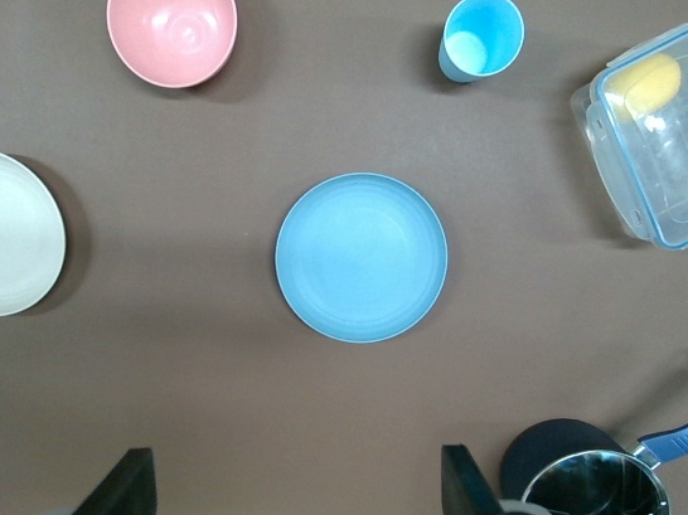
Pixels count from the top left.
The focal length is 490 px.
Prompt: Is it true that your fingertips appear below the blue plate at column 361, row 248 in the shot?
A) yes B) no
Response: A) yes

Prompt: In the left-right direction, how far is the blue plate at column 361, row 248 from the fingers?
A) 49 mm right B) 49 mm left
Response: A) 49 mm right

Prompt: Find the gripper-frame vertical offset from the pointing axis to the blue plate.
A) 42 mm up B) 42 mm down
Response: A) 42 mm up

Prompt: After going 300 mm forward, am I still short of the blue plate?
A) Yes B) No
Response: A) Yes

